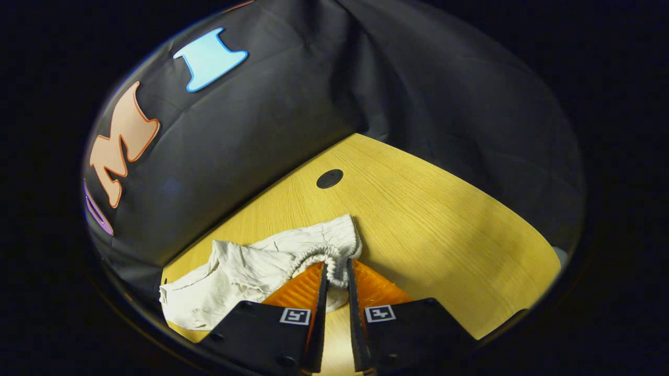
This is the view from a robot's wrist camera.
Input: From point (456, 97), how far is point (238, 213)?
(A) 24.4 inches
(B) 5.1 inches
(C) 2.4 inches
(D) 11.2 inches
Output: (A) 24.4 inches
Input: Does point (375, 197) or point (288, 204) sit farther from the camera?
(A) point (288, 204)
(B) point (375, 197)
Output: (A) point (288, 204)
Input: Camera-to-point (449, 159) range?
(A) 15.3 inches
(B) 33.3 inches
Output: (A) 15.3 inches
